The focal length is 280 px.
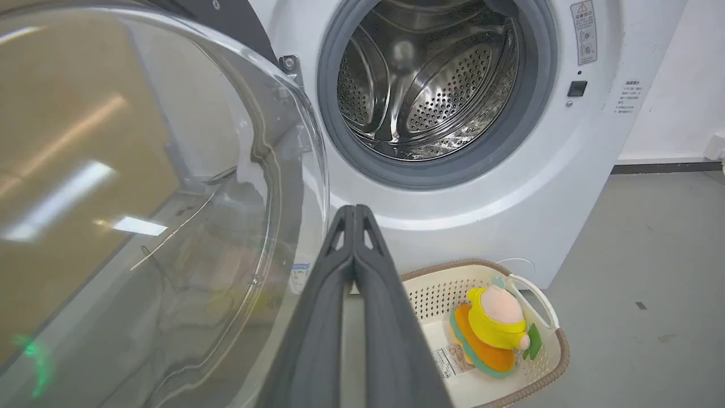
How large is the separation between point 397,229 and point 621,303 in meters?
0.580

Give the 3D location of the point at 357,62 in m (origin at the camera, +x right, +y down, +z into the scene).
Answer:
(-0.009, -0.347, 0.716)

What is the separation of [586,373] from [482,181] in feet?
1.411

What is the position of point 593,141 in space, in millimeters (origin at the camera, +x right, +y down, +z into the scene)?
(359, -83, 415)

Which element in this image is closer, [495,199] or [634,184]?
[495,199]

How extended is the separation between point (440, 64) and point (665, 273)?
78.9 cm

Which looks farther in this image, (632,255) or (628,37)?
(632,255)

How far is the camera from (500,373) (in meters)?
0.484

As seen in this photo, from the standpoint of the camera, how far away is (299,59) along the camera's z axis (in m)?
0.380

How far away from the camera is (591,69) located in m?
0.373

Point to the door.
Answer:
(141, 198)

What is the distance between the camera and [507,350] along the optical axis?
0.490 m

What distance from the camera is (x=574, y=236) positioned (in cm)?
53.2

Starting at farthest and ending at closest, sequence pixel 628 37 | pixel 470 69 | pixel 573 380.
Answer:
pixel 470 69 → pixel 573 380 → pixel 628 37

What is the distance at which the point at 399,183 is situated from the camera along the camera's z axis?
0.495 metres

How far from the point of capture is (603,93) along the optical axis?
382 mm

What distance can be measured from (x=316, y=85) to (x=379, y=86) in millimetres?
401

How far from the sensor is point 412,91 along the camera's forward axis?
0.760m
